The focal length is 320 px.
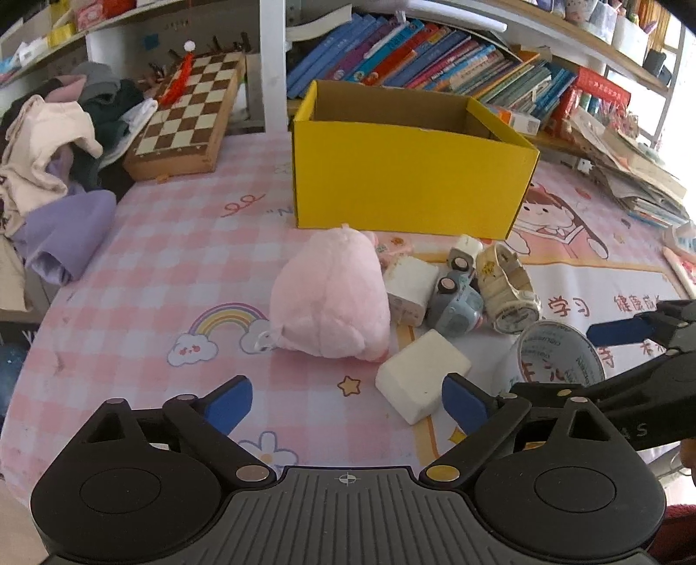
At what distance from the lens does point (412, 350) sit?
208 millimetres

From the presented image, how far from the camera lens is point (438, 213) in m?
0.310

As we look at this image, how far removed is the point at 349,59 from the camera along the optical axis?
0.498 meters

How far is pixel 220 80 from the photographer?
419mm

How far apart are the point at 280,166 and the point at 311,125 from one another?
0.202 m

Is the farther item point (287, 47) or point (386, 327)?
point (287, 47)

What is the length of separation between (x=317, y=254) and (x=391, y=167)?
125mm

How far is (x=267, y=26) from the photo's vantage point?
373 mm

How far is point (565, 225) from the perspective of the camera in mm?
390

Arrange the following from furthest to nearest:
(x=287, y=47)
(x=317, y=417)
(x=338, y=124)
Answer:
1. (x=287, y=47)
2. (x=338, y=124)
3. (x=317, y=417)

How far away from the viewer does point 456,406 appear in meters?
0.125

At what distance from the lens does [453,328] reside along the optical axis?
0.237 metres

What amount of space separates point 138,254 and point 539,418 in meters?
0.369

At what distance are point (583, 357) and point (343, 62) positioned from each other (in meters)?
0.615

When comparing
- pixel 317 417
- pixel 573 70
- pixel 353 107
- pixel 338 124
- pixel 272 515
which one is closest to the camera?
pixel 272 515

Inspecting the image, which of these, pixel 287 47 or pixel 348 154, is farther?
pixel 287 47

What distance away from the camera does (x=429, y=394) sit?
188 millimetres

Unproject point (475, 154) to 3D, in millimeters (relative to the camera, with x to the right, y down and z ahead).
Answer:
(115, -132, 258)

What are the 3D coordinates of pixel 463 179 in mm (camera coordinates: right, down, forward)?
(107, -114, 278)

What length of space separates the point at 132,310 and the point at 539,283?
0.405m

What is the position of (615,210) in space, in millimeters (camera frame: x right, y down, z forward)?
(529, -177, 465)

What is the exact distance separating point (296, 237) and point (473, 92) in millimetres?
535
